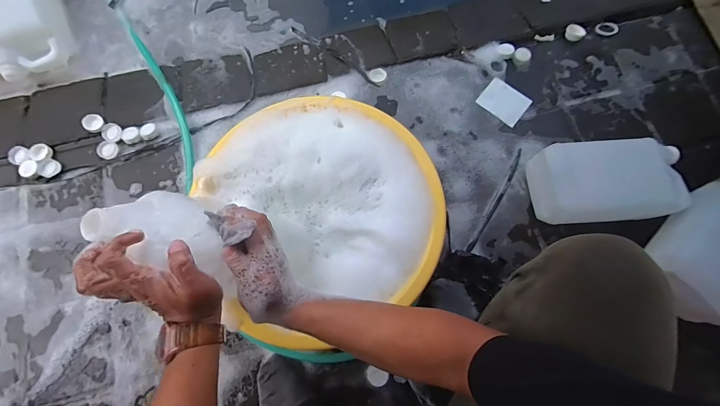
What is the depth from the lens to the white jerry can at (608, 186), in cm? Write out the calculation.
Opposite edges: (527, 187), (682, 177)
True span across the view ≈ 37.0 cm
Apparent span = sqrt((682 - 527)^2 + (187 - 177)^2) = 155 px
Focal length ≈ 320 px
Distance from the camera = focal length * true span / apparent span = 320 * 37.0 / 155 = 76.4 cm
